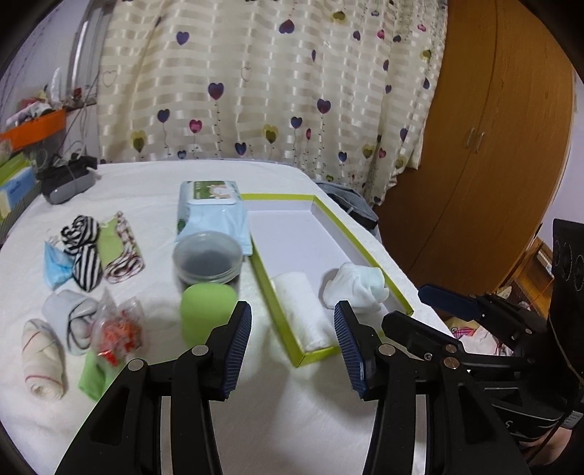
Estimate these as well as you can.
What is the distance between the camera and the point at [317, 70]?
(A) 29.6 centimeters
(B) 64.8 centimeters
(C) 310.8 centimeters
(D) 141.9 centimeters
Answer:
B
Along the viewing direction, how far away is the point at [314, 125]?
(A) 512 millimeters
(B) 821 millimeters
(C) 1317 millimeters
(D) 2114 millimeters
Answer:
B
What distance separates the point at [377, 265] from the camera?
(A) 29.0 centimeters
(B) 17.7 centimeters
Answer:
A
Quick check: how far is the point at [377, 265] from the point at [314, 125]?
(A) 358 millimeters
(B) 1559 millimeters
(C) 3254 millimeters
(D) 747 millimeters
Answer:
D
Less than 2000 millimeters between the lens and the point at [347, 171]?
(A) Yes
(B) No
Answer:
A
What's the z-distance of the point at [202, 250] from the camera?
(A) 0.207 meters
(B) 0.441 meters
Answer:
A
